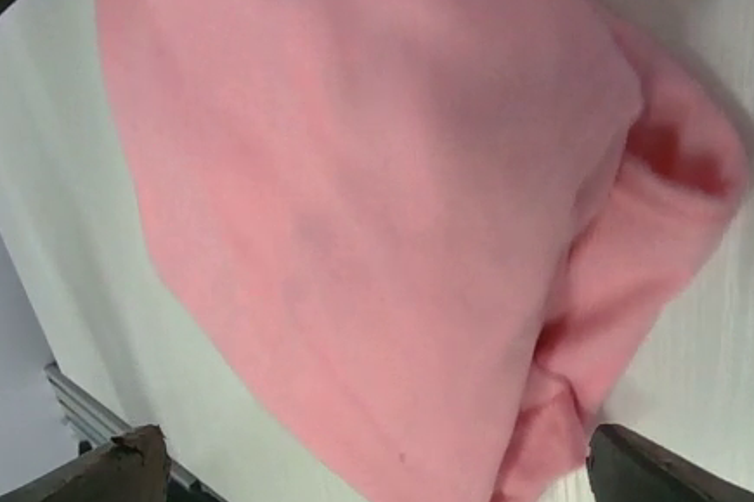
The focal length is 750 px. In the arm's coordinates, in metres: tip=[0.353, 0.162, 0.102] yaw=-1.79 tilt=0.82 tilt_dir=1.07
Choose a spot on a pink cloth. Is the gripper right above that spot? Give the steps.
Pink cloth: at (437, 168)
Going straight down, the gripper lands at: (623, 265)
Error right in the image ≈ -0.053 m
Error up in the image ≈ 0.015 m
Image right, in the arm's axes = (cos(yaw), sin(yaw)) = (cos(-1.79), sin(-1.79)) = (-0.217, -0.976)
Image up, in the arm's axes = (-sin(yaw), cos(yaw)) = (0.976, -0.217)
Move = error right × image right + error up × image up = -0.053 × (-0.217, -0.976) + 0.015 × (0.976, -0.217) = (0.026, 0.048) m
Target = tip + move = (0.353, 0.162) + (0.026, 0.048) = (0.379, 0.210) m
Distance to move = √(0.026² + 0.048²) = 0.055 m
Lined up (within 0.02 m)? 0.055 ≥ 0.02, so no
